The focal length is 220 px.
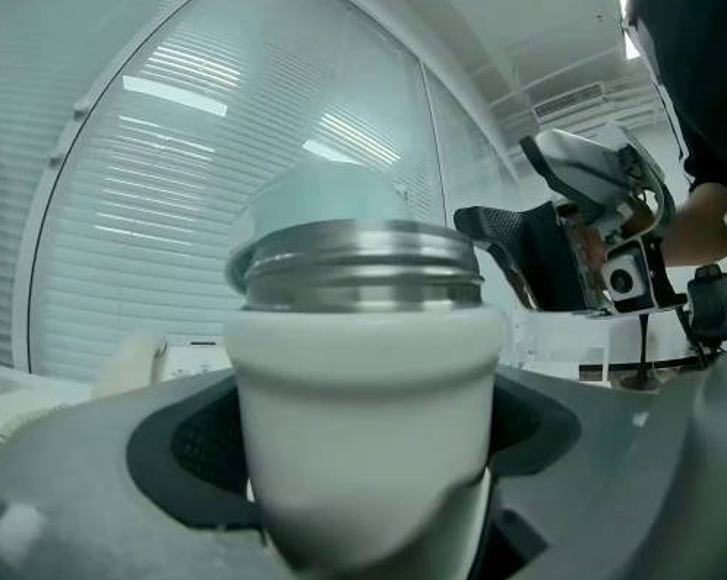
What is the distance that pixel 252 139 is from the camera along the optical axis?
0.369 meters

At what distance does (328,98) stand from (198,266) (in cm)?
57.5

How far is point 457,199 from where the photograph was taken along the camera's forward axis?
93.6 centimetres

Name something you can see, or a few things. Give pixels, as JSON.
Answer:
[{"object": "bottle", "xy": [364, 403]}]

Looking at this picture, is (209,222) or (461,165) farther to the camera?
(461,165)

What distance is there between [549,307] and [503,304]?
1323 millimetres

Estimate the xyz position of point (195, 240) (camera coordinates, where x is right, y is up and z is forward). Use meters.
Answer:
(-0.285, 0.078, 0.312)

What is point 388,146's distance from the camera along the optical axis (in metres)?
0.646

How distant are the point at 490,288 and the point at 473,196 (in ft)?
1.710

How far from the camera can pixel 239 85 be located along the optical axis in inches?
13.15

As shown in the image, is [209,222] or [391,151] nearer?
[209,222]

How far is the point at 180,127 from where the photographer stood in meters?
0.273

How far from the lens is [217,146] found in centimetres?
32.4

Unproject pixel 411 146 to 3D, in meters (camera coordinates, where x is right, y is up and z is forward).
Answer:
(0.190, 0.549, 0.734)

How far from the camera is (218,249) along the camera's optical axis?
0.339m

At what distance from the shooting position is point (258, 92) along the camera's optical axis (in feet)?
1.199

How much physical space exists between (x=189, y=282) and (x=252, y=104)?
0.411 m

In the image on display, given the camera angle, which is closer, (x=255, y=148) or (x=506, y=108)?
(x=255, y=148)
